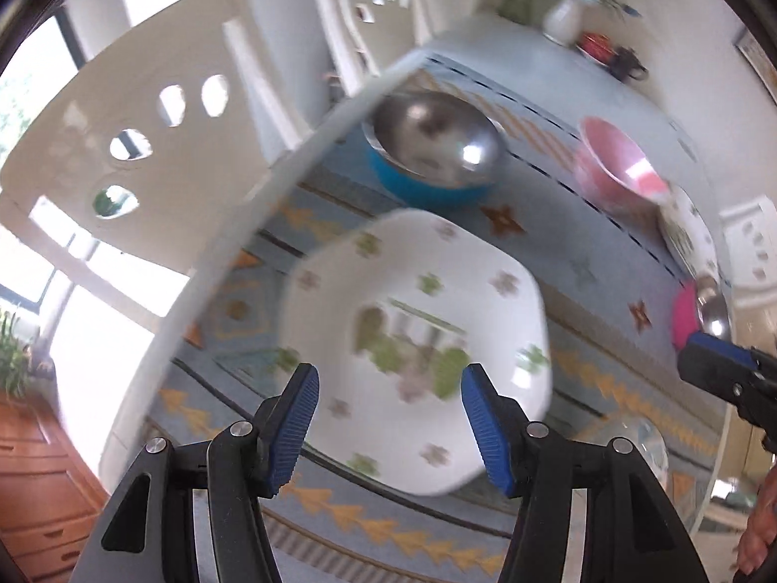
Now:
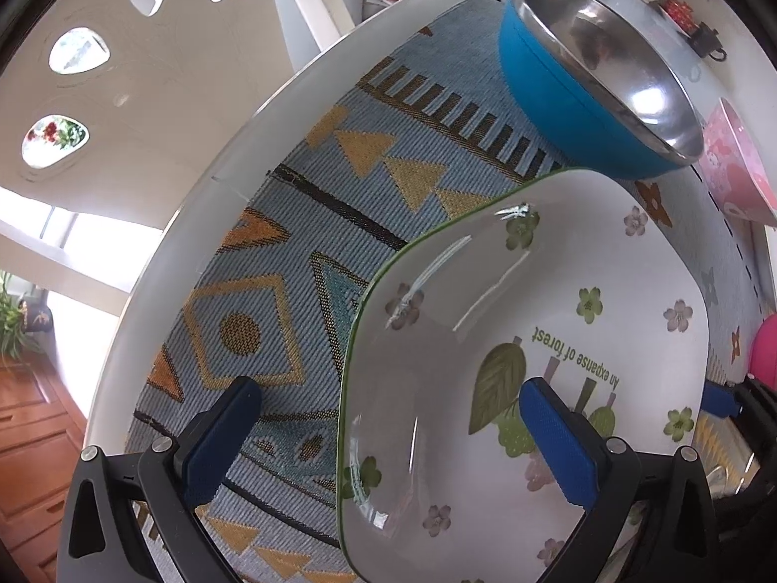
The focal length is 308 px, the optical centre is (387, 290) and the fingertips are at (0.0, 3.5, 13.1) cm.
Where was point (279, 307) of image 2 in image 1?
[259, 296]
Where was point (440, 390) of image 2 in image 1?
[335, 329]
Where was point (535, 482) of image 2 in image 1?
[404, 394]
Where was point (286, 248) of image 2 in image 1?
[262, 268]
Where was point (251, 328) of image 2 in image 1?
[244, 307]
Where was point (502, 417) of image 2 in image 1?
[374, 347]
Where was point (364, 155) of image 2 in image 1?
[298, 220]
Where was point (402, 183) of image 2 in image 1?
[317, 233]
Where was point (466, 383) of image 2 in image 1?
[347, 327]
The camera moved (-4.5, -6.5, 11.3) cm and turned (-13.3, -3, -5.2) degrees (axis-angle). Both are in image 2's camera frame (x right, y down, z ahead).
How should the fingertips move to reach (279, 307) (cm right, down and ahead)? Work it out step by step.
In image 1: (259, 296)
Lens distortion: small
With the camera's turn undone = (259, 296) rotated by (13.3, 3, 5.2) degrees = (278, 213)
Parallax in y = 213 - 307 = -94 px
Pixels from centre = 213 - 290 = -77 px
Depth = (focal length * move down - pixels from centre * move ahead) / parallax = (308 * (-6.5) - (-77) * 11.3) / (-94) = (-2002 - (-870.1)) / (-94) = -1131.9 / (-94) = 12.0 cm
Right of the camera ≈ -4.4 cm
Down from the camera ≈ 0.7 cm
From the fingertips = (right, down, depth) - fingertips = (-4.4, 0.7, 12.0) - (0.0, 3.5, 13.1) = (-4.4, -2.8, -1.1) cm
If I closed now, would that point be between the fingertips? no
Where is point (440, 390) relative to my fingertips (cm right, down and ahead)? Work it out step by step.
In image 1: (335, 329)
Lens distortion: small
With the camera's turn undone = (335, 329) rotated by (13.3, 3, 5.2) degrees = (351, 253)
Parallax in y = 253 - 390 = -137 px
Pixels from centre = 253 - 290 = -37 px
Depth = (focal length * move down - pixels from centre * move ahead) / parallax = (308 * (-6.5) - (-37) * 11.3) / (-137) = (-2002 - (-418.1)) / (-137) = -1583.9 / (-137) = 11.6 cm
Right of the camera ≈ 2.1 cm
Down from the camera ≈ 3.9 cm
From the fingertips = (right, down, depth) - fingertips = (2.1, 3.9, 11.6) - (0.0, 3.5, 13.1) = (2.1, 0.4, -1.5) cm
If I closed now, would that point be between the fingertips? maybe
